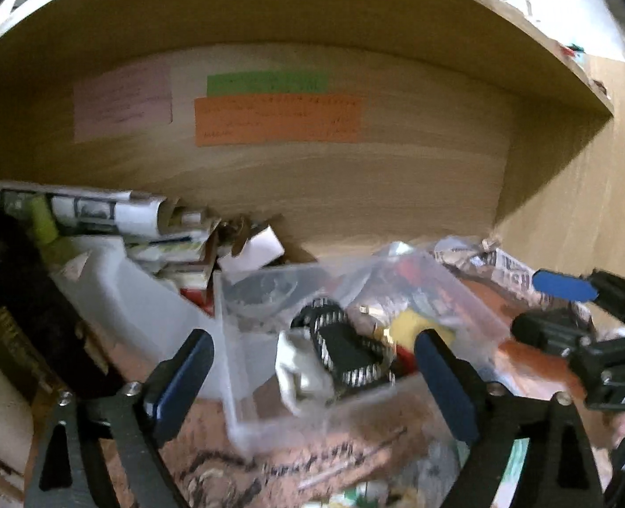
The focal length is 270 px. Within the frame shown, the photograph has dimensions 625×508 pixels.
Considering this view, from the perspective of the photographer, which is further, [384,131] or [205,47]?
[384,131]

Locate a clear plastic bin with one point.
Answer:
(314,419)

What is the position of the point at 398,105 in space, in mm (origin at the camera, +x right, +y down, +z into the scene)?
(117, -202, 318)

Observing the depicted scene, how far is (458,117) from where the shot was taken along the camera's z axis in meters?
0.340

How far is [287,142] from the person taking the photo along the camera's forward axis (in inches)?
12.39

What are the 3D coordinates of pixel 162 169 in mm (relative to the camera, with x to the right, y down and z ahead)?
(-187, -105, 290)

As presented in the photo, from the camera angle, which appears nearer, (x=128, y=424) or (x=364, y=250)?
(x=128, y=424)

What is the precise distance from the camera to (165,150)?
0.919 feet

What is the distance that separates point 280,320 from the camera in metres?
0.303

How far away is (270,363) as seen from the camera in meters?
0.256

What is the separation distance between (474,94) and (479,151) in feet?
0.333

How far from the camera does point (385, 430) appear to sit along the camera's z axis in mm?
192

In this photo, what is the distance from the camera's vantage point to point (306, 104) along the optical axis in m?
0.296

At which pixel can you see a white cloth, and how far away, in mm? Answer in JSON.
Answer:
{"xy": [301, 375], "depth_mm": 168}

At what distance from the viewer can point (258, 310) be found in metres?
0.294

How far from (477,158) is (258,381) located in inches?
18.29

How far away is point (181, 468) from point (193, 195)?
0.304 m

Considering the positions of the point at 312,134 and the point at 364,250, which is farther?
the point at 364,250

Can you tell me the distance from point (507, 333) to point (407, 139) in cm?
28.3
